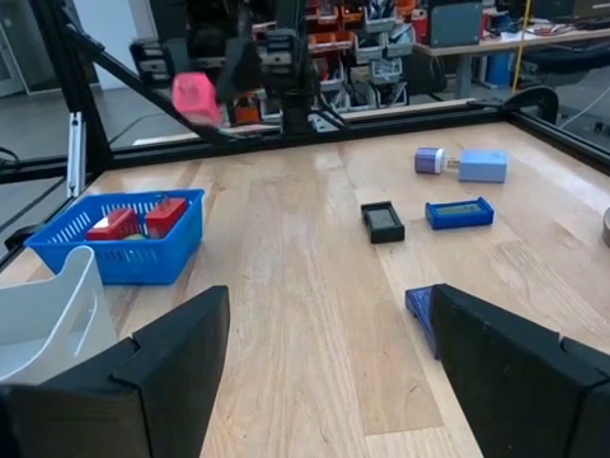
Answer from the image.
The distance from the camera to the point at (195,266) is 41.6 centimetres.
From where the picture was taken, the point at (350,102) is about 231.6 centimetres away.
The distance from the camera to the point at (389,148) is 66.2 centimetres.
